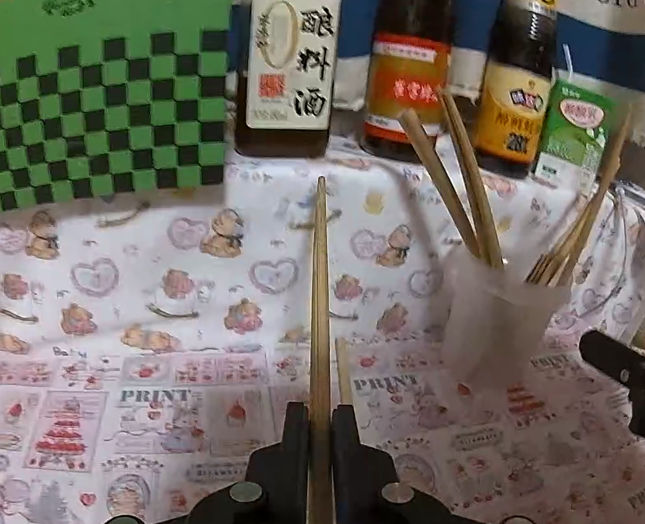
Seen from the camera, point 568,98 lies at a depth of 31.4 centimeters.
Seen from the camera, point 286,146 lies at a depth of 27.9 centimeters.
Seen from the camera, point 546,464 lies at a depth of 22.3 centimeters.
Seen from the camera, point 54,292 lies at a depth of 24.2 centimeters.
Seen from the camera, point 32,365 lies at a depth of 25.7 centimeters.
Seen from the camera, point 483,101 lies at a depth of 31.9 centimeters.
